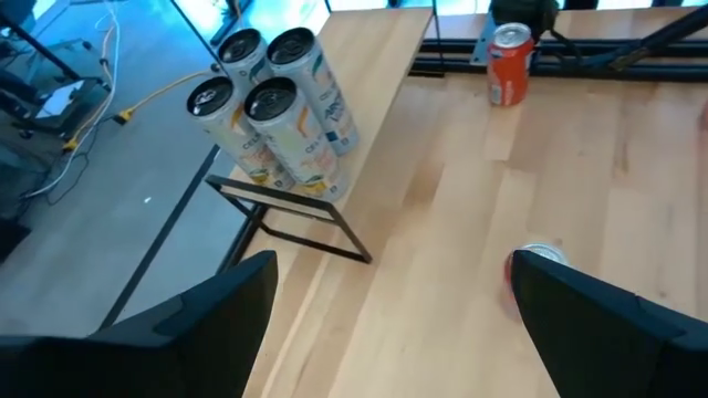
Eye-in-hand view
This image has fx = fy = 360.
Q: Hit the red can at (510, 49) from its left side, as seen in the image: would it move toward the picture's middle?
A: No.
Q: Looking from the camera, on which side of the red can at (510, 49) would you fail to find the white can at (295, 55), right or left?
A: Right.
